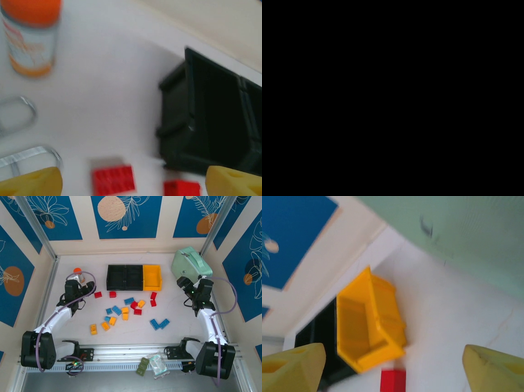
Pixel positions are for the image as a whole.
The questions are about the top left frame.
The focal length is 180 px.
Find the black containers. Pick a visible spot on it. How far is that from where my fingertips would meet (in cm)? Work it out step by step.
Where the fingertips would meet: pixel (133, 175), depth ≈ 9.4 cm
Black containers: pixel (212, 123), depth ≈ 32.1 cm
Ahead = object depth - fingertip depth = 32.1 - 9.4 = 22.7 cm
Right of the fingertips ≈ 14.6 cm
Down from the fingertips ≈ -0.9 cm
Total distance = sqrt(ahead^2 + right^2 + down^2) = sqrt(22.7^2 + 14.6^2 + (-0.9)^2) = 27.0 cm
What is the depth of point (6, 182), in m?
0.075
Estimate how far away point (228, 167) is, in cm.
26.2
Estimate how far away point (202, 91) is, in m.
0.359
